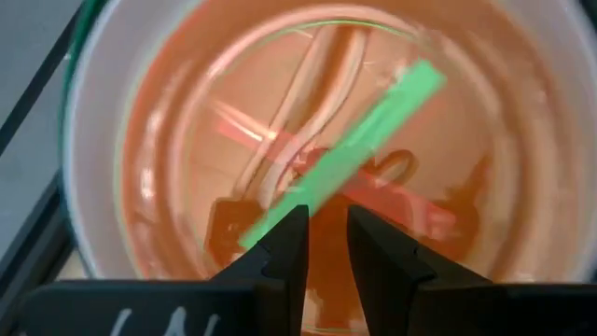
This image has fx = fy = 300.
5 centimetres — is the round orange plastic plate at (308,121) closer than that to the camera? Answer yes or no.
No.

How far is point (477,250) from me, looking through this camera? Answer in a sentence.
The scene depth at point (477,250) is 10.5 centimetres.

Estimate how far from the lens point (24,66) is. Answer in a sentence.
The depth of point (24,66) is 19.4 centimetres.

